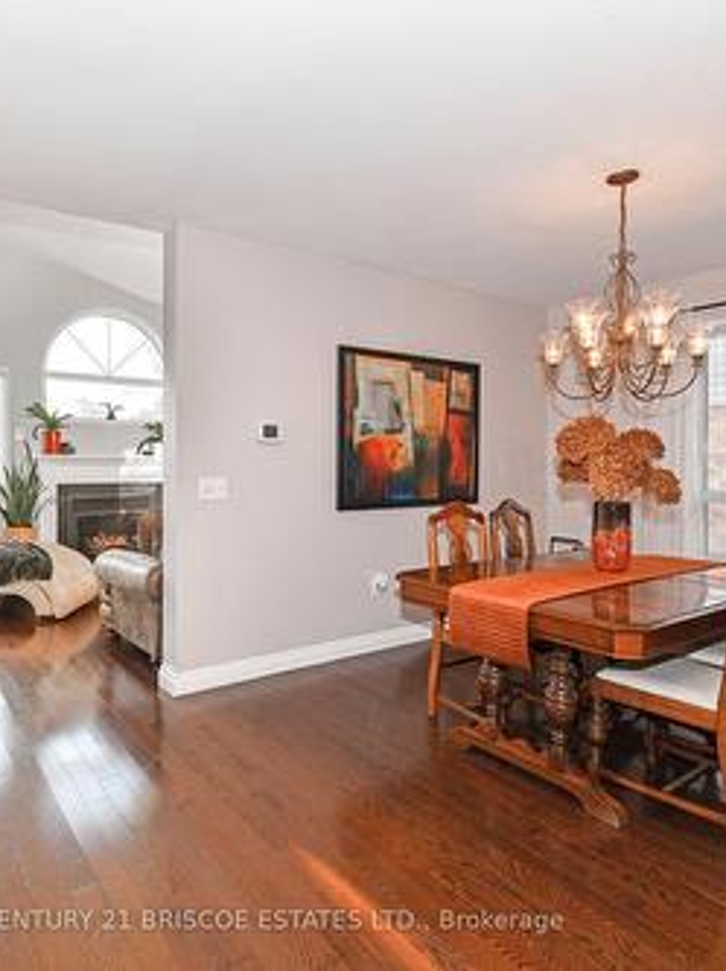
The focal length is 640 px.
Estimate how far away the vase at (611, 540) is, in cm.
290.5
